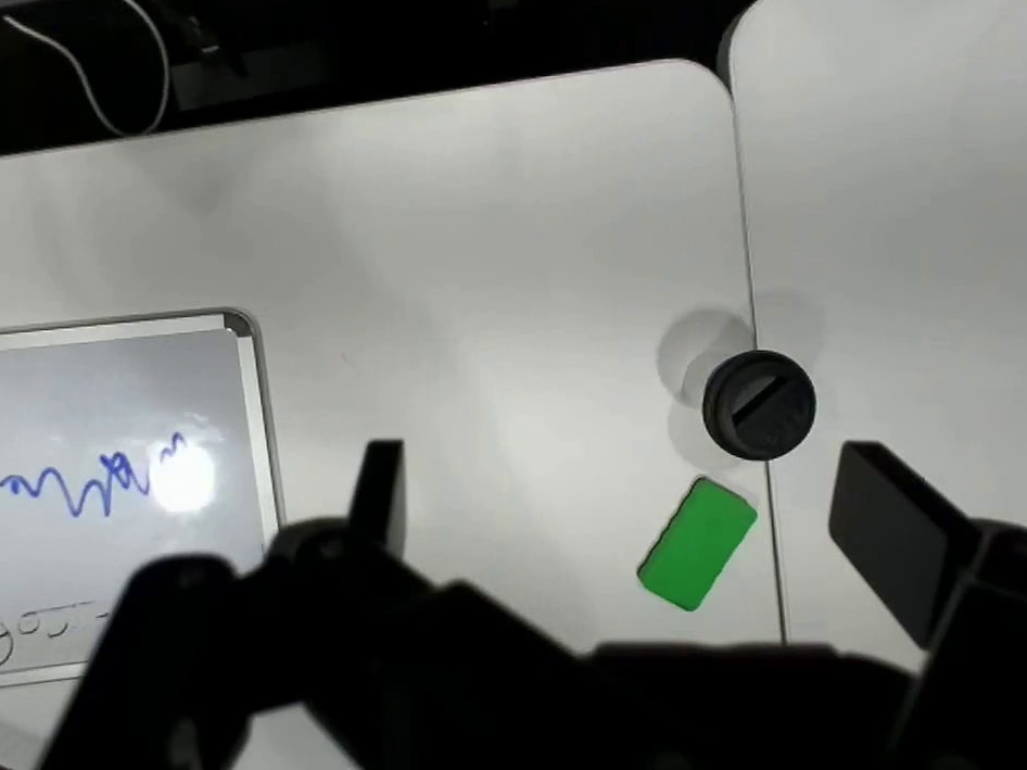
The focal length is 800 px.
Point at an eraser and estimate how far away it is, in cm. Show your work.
Location: (699, 544)
Opposite edges: (662, 597), (731, 490)
Size in pixels = sqrt((731 - 662)**2 + (597 - 490)**2) = 127 px
Physical size ~ 10.5 cm
Distance from the camera = focal length * physical size / size in pixels = 800 * 10.5 / 127 = 66.1 cm
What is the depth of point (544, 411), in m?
0.649
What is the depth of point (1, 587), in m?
0.629
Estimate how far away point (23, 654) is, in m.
0.641
